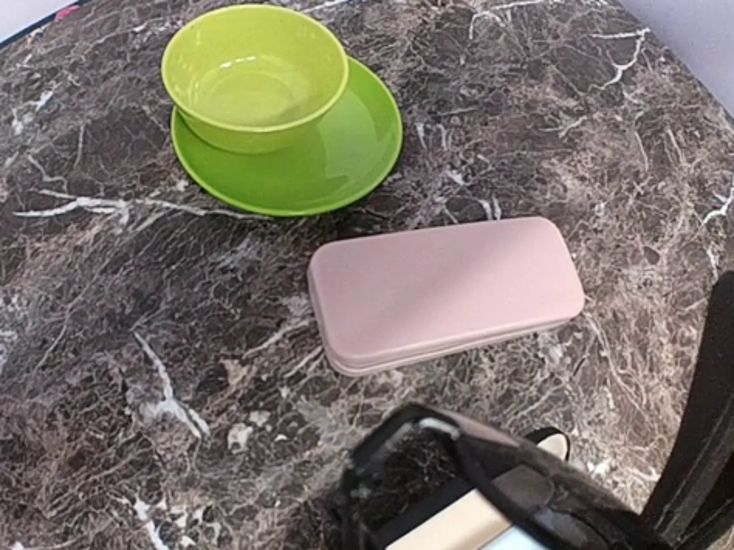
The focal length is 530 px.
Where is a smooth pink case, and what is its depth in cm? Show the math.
Location: (414, 296)
Edge pixels: (431, 230), (460, 350)
Size in the image = √((460 − 431)² + (350 − 230)²) = 123 px
Actual size ≈ 7.1 cm
Depth = focal length × actual size ÷ size in the image = 530 × 7.1 ÷ 123 = 30.6 cm
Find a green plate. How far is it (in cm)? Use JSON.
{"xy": [344, 157], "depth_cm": 32.7}
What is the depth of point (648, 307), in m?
0.35
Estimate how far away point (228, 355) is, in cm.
29.0
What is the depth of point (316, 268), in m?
0.28
